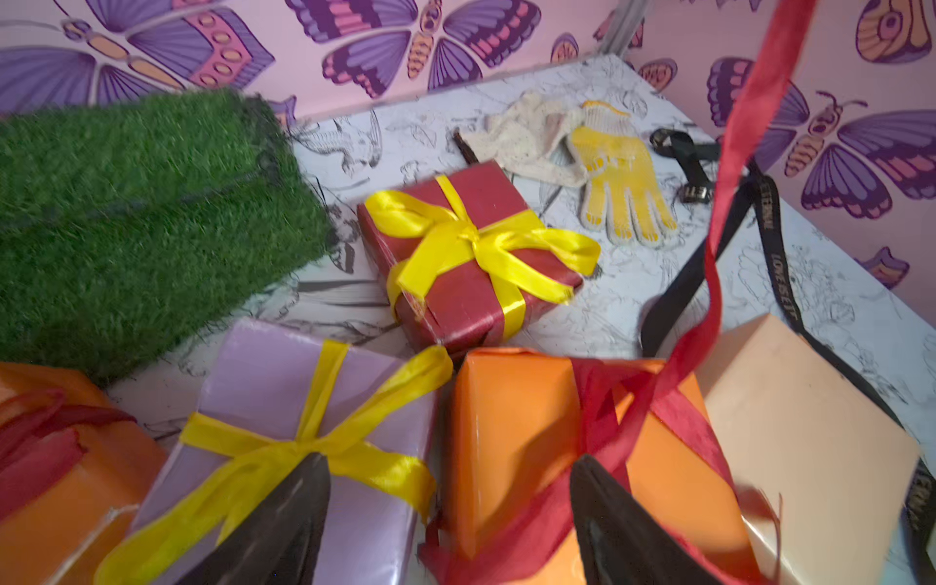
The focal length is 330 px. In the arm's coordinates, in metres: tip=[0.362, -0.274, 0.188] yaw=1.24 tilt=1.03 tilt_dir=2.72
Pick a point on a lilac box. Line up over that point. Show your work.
Lilac box: pixel (255, 391)
Where the gripper would land: (426, 487)
Error right in the picture ≈ -0.097 m
Error up in the picture ≈ 0.044 m
Picture right, in the arm's axes = (cos(yaw), sin(yaw)) = (cos(1.24), sin(1.24)) = (0.325, 0.946)
Picture up, in the arm's axes = (-sin(yaw), cos(yaw)) = (-0.946, 0.325)
Move = error right × picture right + error up × picture up = -0.097 × (0.325, 0.946) + 0.044 × (-0.946, 0.325) = (-0.073, -0.077) m
Goal = tip + move = (0.362, -0.274) + (-0.073, -0.077) = (0.289, -0.351) m
Distance to move = √((-0.073)² + (-0.077)²) = 0.106 m
Lined up to begin with (within 0.02 m)? 0.106 ≥ 0.02, so no
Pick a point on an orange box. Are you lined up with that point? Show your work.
Orange box: pixel (66, 529)
Where the gripper would land: (426, 487)
Error right in the picture ≈ -0.162 m
Error up in the picture ≈ -0.017 m
Picture right, in the arm's axes = (cos(yaw), sin(yaw)) = (cos(1.24), sin(1.24)) = (0.325, 0.946)
Picture up, in the arm's axes = (-sin(yaw), cos(yaw)) = (-0.946, 0.325)
Move = error right × picture right + error up × picture up = -0.162 × (0.325, 0.946) + (-0.017) × (-0.946, 0.325) = (-0.037, -0.159) m
Goal = tip + move = (0.362, -0.274) + (-0.037, -0.159) = (0.325, -0.433) m
Distance to move = √((-0.037)² + (-0.159)²) = 0.163 m
Lined up (within 0.02 m)? 0.163 ≥ 0.02, so no
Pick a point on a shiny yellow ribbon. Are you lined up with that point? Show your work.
Shiny yellow ribbon: pixel (232, 492)
Where the gripper would land: (426, 487)
Error right in the picture ≈ -0.093 m
Error up in the picture ≈ -0.002 m
Picture right, in the arm's axes = (cos(yaw), sin(yaw)) = (cos(1.24), sin(1.24)) = (0.325, 0.946)
Picture up, in the arm's axes = (-sin(yaw), cos(yaw)) = (-0.946, 0.325)
Move = error right × picture right + error up × picture up = -0.093 × (0.325, 0.946) + (-0.002) × (-0.946, 0.325) = (-0.028, -0.089) m
Goal = tip + move = (0.362, -0.274) + (-0.028, -0.089) = (0.334, -0.363) m
Distance to move = √((-0.028)² + (-0.089)²) = 0.093 m
Lined up (within 0.02 m)? 0.093 ≥ 0.02, so no
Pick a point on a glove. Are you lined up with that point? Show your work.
Glove: pixel (622, 189)
Where the gripper would land: (426, 487)
Error right in the picture ≈ 0.244 m
Error up in the picture ≈ 0.311 m
Picture right, in the arm's axes = (cos(yaw), sin(yaw)) = (cos(1.24), sin(1.24)) = (0.325, 0.946)
Picture up, in the arm's axes = (-sin(yaw), cos(yaw)) = (-0.946, 0.325)
Move = error right × picture right + error up × picture up = 0.244 × (0.325, 0.946) + 0.311 × (-0.946, 0.325) = (-0.215, 0.332) m
Goal = tip + move = (0.362, -0.274) + (-0.215, 0.332) = (0.147, 0.058) m
Distance to move = √((-0.215)² + 0.332²) = 0.396 m
Lined up (within 0.02 m)? 0.396 ≥ 0.02, so no
